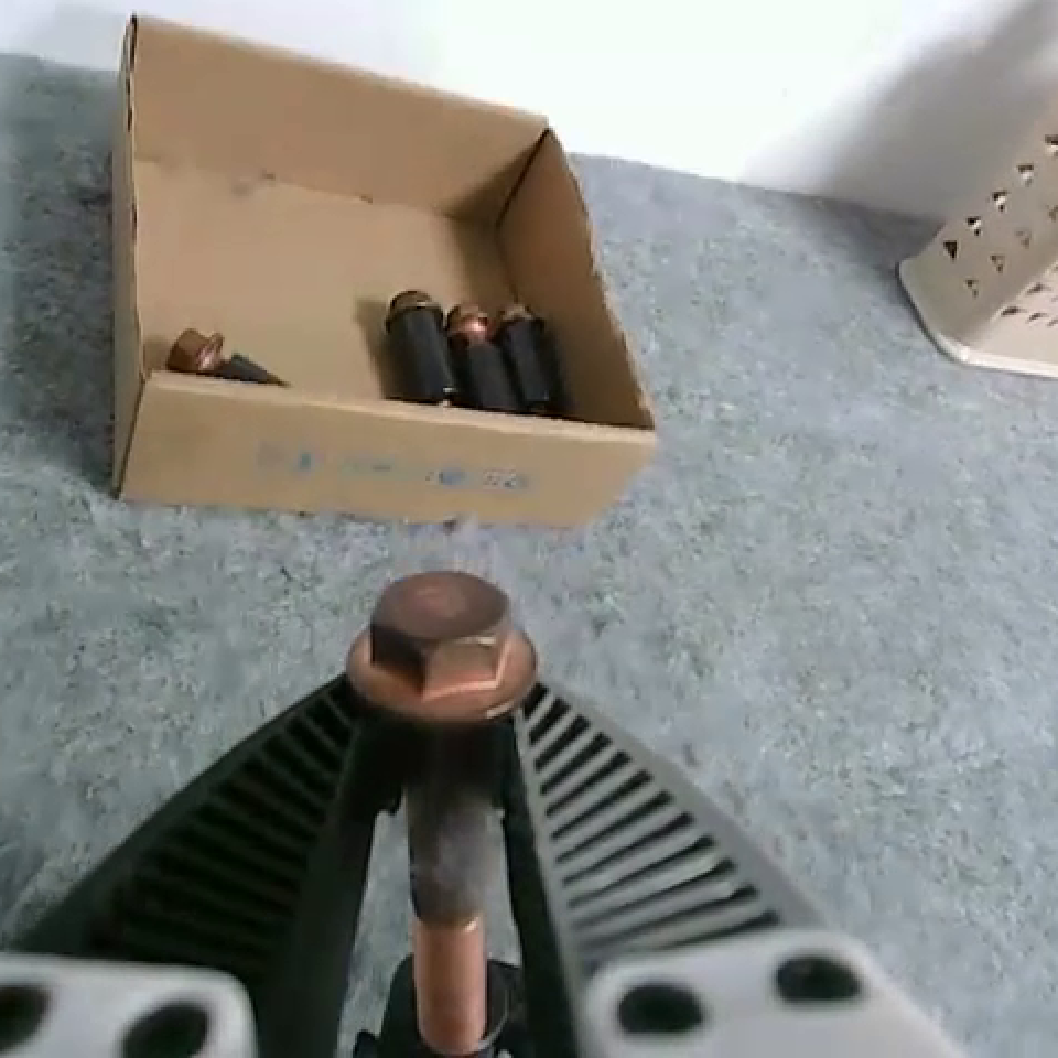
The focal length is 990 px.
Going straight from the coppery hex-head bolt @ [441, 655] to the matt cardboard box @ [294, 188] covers twelve inches.
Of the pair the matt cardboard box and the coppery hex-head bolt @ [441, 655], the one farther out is the matt cardboard box.
